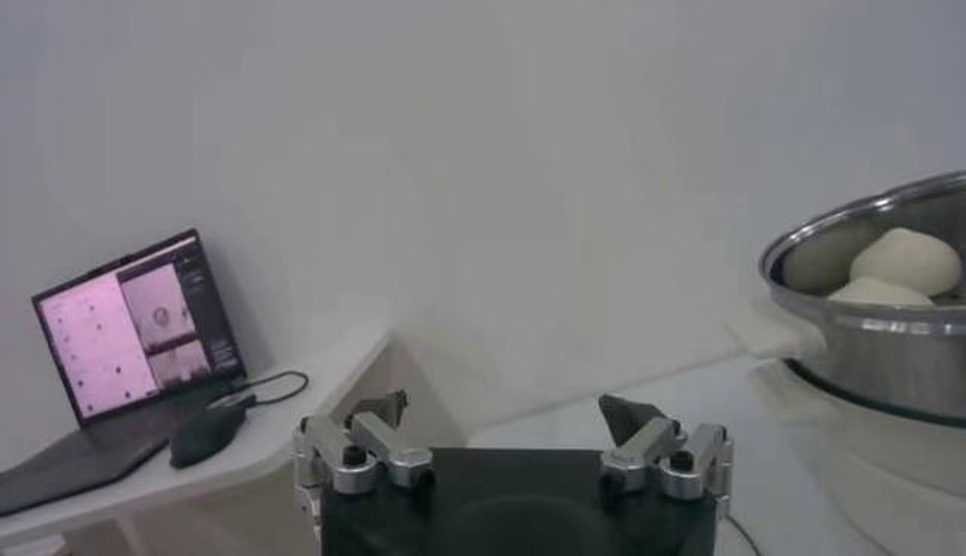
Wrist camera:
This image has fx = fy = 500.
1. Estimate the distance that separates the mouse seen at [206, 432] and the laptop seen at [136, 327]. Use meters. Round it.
0.39 meters
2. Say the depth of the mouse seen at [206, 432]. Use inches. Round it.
21 inches
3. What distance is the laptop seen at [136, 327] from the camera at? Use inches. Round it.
31 inches
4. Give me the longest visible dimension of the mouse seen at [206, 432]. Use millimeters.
97 millimeters
